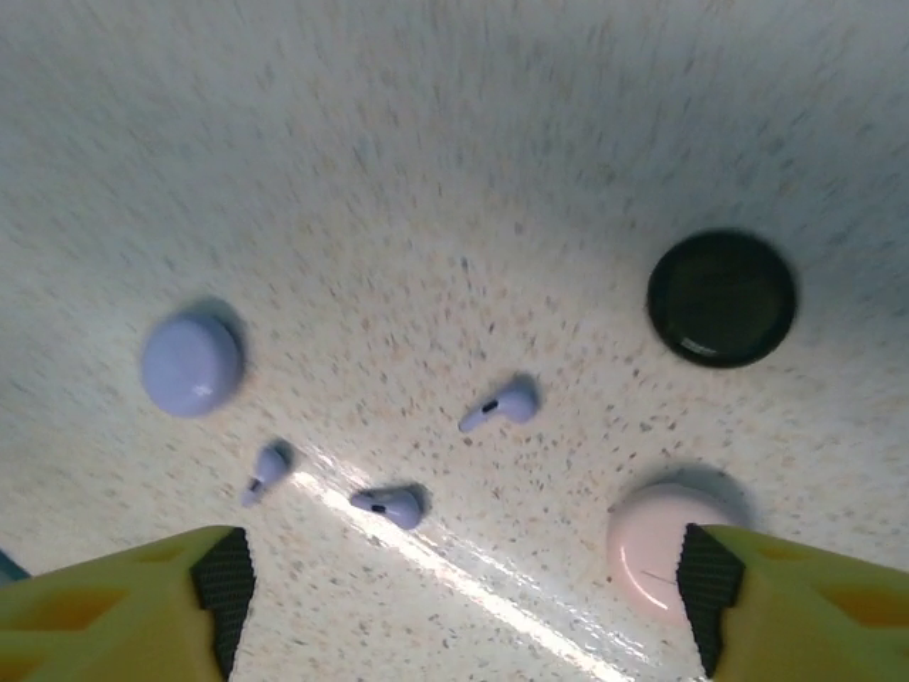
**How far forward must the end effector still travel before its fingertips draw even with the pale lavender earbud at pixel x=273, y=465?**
13.3 cm.

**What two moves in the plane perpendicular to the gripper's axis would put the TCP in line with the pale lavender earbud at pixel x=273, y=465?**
Move the gripper 8.5 cm left and 8.7 cm down.

